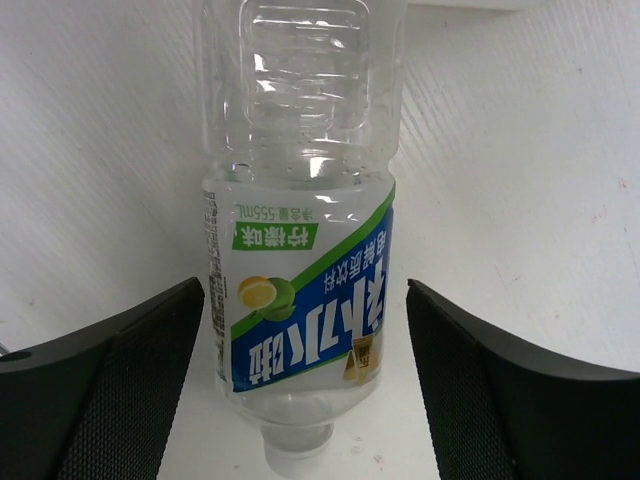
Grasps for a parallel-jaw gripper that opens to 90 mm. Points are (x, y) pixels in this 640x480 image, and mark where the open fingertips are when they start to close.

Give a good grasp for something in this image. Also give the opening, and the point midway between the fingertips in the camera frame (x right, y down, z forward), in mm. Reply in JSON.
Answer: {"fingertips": [[185, 288], [396, 281]], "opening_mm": 81, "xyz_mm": [-10, 15, 151]}

